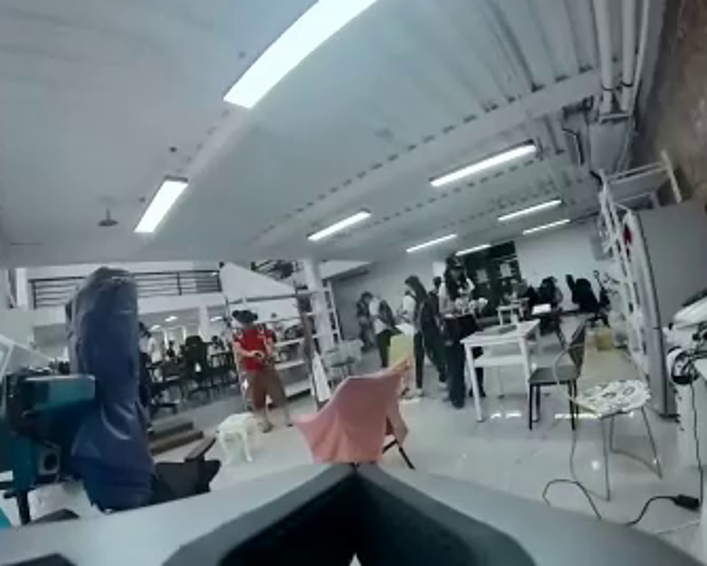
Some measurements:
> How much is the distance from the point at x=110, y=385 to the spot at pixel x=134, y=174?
3.27 metres.
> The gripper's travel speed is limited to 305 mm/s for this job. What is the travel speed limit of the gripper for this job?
The gripper's travel speed limit is 305 mm/s.
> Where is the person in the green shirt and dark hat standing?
The person in the dark hat is wearing a red shirt, not a green one, and is standing near the shelves left of the centre.
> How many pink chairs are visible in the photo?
There is one pink chair visible.
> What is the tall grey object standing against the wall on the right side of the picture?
It appears to be a refrigerator.
